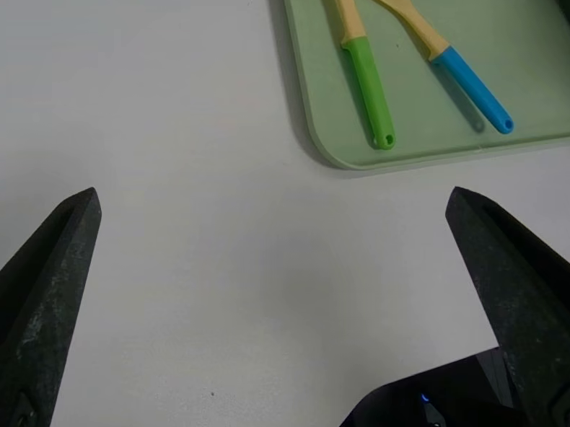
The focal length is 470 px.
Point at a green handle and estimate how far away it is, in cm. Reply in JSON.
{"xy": [356, 45], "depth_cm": 30.8}
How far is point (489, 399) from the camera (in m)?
0.427
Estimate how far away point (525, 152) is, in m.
0.365
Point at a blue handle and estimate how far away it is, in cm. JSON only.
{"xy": [449, 59], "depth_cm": 33.2}
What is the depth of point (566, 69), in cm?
38.5
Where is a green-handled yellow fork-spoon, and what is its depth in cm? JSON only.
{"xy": [376, 104], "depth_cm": 31.0}
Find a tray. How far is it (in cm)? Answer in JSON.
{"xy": [491, 9], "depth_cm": 36.5}
